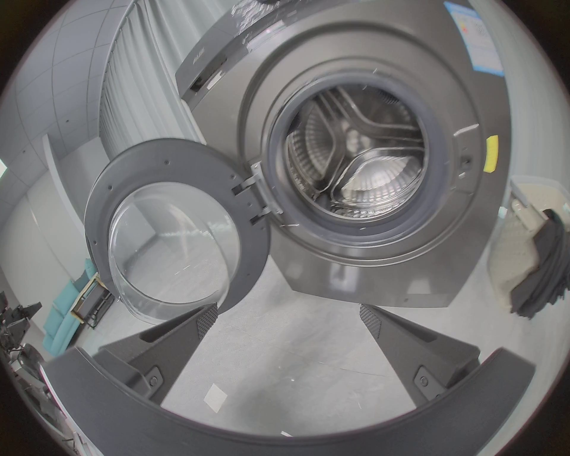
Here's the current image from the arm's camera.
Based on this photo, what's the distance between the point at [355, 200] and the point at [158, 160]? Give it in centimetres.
Just about 59.4 centimetres.
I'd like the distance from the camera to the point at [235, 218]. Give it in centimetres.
Roughly 32.8 centimetres from the viewpoint.
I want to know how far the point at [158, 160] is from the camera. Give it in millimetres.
The depth is 226 millimetres.
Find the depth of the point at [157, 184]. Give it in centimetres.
Somewhere near 23.6 centimetres.
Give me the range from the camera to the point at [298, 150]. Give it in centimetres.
Approximately 54.9 centimetres.
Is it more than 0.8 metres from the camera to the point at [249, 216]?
No
